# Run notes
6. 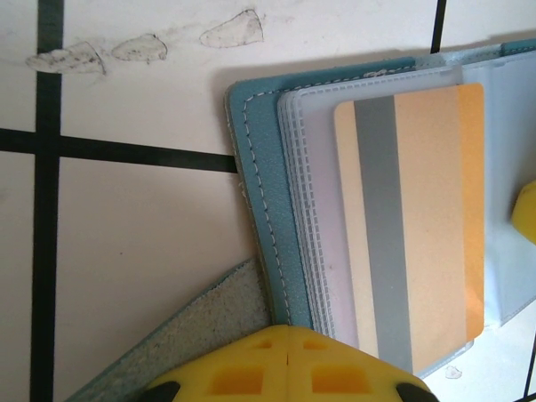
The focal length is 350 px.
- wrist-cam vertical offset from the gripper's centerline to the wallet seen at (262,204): 38 mm up
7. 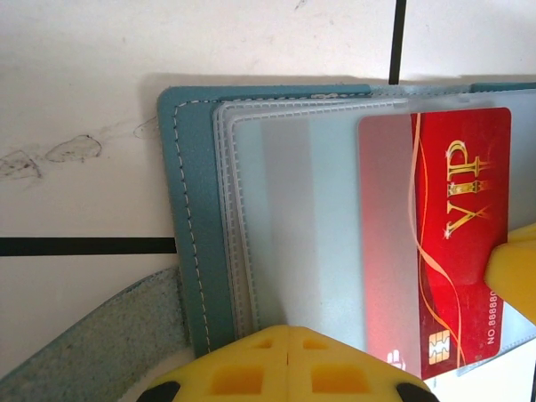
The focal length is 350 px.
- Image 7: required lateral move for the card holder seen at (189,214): left
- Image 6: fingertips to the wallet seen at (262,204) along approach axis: 5 mm
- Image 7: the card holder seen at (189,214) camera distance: 79 mm
